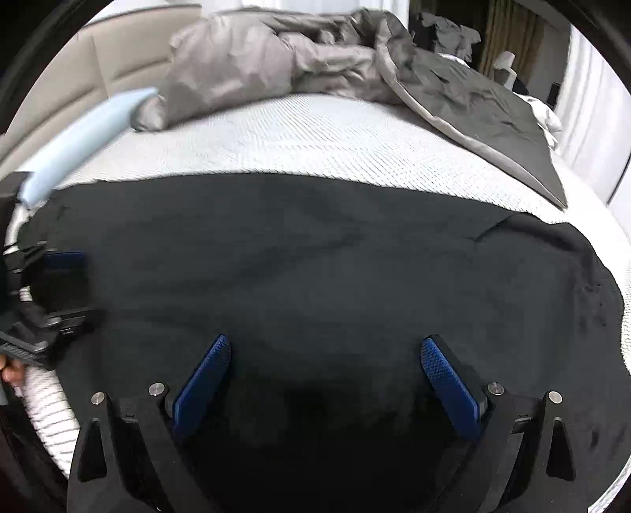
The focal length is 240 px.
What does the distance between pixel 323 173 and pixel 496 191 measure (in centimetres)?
25.1

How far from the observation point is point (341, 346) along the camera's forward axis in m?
0.115

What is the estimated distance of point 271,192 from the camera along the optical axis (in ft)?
0.699

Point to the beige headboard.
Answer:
(99, 62)

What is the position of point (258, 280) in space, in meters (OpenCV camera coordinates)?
(-0.040, 0.007, 0.138)

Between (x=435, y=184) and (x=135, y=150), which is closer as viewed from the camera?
(x=435, y=184)

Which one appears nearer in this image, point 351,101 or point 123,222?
point 123,222

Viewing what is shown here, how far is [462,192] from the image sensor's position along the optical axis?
0.260 m

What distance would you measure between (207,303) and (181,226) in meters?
0.102

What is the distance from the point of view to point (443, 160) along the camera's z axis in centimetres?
32.5

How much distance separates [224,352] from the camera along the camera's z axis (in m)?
0.097

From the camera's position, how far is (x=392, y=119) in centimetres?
47.2

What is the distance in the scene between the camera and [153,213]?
200 mm

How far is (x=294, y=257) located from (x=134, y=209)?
0.218 metres

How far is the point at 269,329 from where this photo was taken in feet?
0.393

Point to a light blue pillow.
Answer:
(90, 130)

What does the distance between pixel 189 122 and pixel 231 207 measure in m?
0.503

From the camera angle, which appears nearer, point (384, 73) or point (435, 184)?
point (435, 184)

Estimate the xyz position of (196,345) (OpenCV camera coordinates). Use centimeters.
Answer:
(-7.1, 4.2, 11.4)
